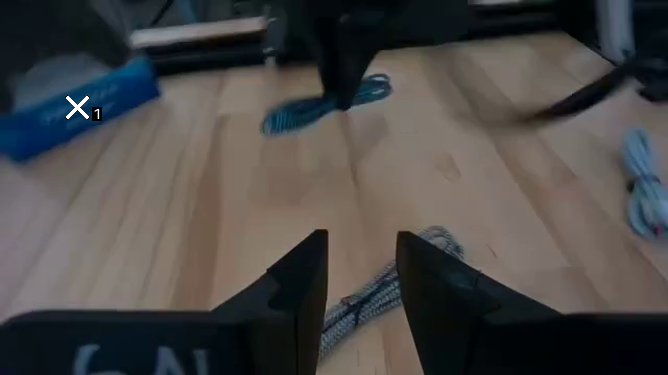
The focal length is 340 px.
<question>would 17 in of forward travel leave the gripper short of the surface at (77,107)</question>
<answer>No</answer>
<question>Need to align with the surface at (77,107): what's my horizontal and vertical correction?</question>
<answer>The move is 11.5 in left and 0.7 in up.</answer>
